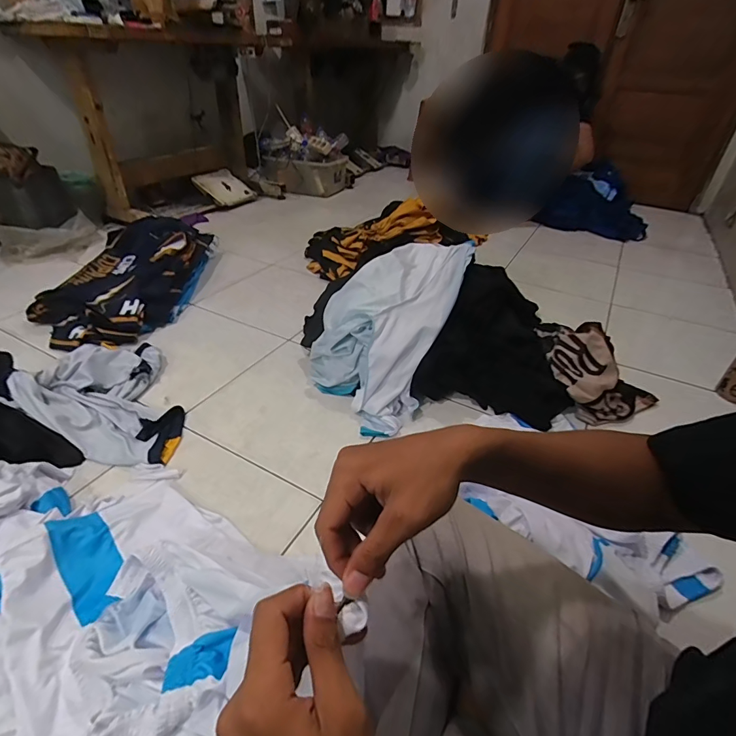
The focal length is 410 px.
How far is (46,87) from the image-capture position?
1.560 m

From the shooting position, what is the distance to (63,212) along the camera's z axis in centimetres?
159.0

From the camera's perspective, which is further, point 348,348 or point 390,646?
point 348,348

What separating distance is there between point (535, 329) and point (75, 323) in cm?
122.2

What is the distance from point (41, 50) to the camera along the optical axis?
1.437 meters

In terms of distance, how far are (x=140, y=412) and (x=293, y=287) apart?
2.397 feet

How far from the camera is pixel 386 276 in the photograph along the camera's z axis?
1001mm

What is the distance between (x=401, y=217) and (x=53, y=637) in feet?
4.878

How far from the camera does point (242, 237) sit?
1.885m

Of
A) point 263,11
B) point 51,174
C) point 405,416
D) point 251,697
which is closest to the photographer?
point 251,697

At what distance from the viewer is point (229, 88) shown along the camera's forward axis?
2.023 m

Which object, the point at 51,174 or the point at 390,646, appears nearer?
the point at 390,646

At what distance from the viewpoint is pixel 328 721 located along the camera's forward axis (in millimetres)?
208

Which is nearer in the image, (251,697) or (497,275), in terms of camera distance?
(251,697)

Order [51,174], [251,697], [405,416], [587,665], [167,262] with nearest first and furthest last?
1. [251,697]
2. [587,665]
3. [405,416]
4. [167,262]
5. [51,174]

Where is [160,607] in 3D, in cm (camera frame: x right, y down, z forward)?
(-28.4, 32.8, 56.4)

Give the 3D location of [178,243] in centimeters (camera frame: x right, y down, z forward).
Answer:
(-61.7, -40.6, 134.3)

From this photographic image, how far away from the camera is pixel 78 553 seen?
619mm

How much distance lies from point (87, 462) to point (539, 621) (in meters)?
0.819

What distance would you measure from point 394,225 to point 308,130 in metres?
1.103

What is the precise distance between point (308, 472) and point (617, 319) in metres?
1.118

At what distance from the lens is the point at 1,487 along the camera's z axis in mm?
641

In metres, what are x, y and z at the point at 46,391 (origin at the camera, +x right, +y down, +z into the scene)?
(-0.673, 0.049, 0.863)
